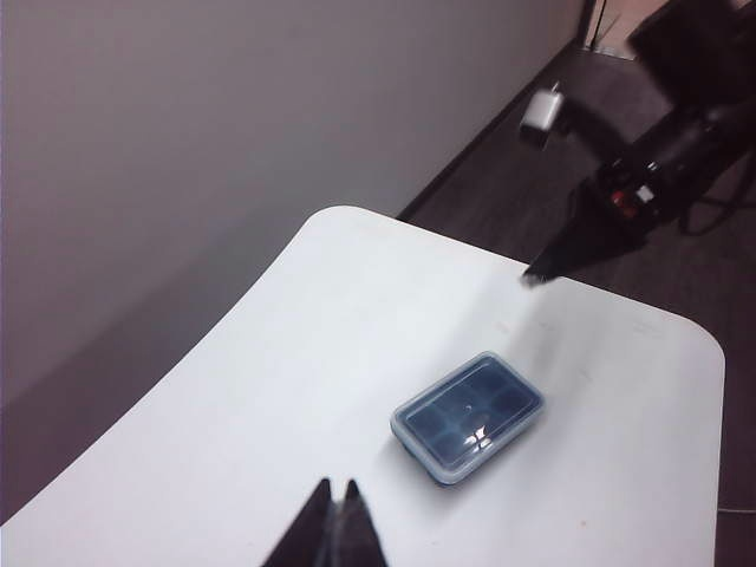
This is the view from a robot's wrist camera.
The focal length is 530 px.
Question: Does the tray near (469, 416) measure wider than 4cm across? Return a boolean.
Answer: true

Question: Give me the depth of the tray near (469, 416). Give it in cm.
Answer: 40.8

